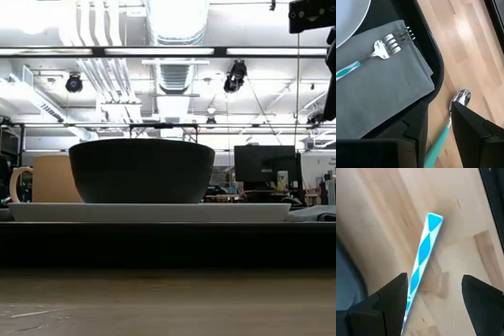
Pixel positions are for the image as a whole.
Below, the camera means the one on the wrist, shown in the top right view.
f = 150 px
1. What left-right shift would put the TCP in line with the metal fork at pixel <350, 70>?
About 10.9 cm to the left, I think.
2. In 3D, how far are the fingertips from the napkin at pixel <374, 100>?
It measures 12.7 cm.
3. What forward distance along the tool axis separates the fingertips from the spoon at pixel <462, 96>?
17.3 cm forward.
4. How far ahead, along the approach direction, is the metal fork at pixel <350, 70> from the gripper fingers?
8.9 cm more.
5. I need to center on the spoon at pixel <462, 96>. Shift left or right?
Going by the photo, right.
